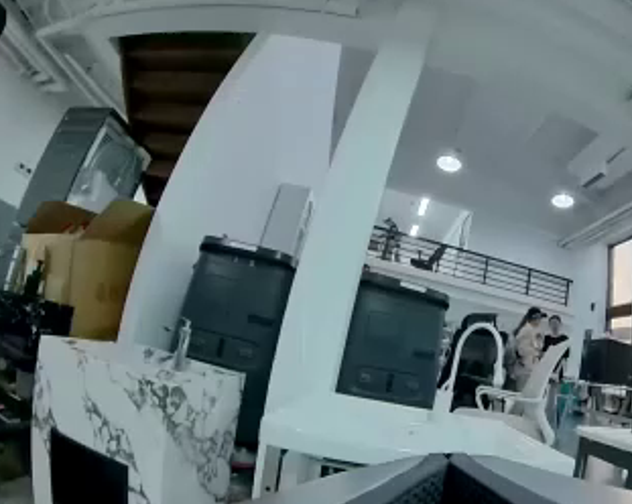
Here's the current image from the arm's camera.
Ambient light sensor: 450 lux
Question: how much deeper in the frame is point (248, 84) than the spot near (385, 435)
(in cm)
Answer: 130 cm, approximately.

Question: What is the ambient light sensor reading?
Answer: 450 lux

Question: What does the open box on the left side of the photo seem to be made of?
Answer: It seems to be made of brown cardboard.

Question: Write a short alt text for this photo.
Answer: A tilted, wide-angle view of a bright indoor workspace with white columns, large dark containers, a staircase and a railed upper level.

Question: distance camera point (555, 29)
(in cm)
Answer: I'd say 129 cm.

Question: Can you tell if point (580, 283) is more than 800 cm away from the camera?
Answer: No

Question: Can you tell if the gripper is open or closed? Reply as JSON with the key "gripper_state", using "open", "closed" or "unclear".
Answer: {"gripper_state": "unclear"}

